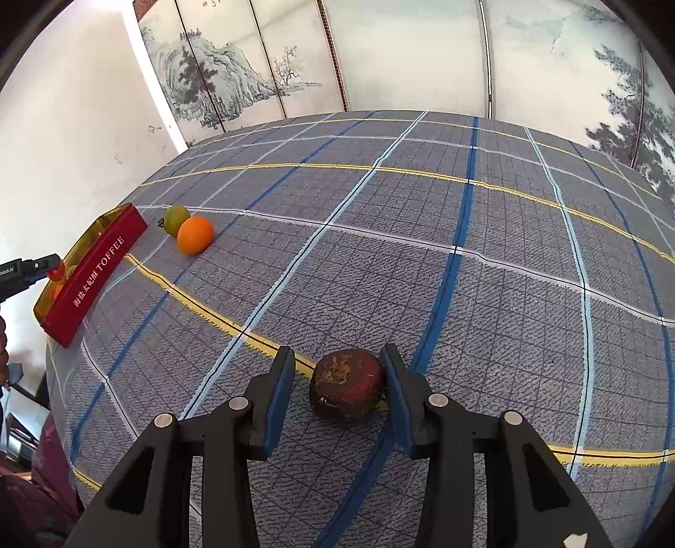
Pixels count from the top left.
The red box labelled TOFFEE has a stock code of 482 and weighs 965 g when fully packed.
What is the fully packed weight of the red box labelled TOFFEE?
965 g
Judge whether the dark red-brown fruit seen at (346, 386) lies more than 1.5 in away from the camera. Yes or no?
yes
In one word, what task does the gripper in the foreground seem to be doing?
grasping
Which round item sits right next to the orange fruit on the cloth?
a green fruit
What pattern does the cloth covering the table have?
It has a plaid pattern of crossing blue, white and yellow lines on grey.
